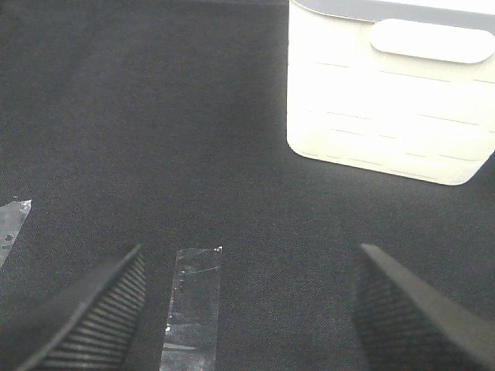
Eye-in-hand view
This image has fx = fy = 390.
Advance the TCP 530 mm along its approach direction: would it remain short of the white bin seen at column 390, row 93?
No.

For alignment with the white bin, what lateral step should the arm take? Tell me briefly.
Just about 131 mm to the right.

Homework: in the wrist camera image, how far above or below the gripper axis is the white bin? Answer in a sentence.
Offset is 15 mm up.

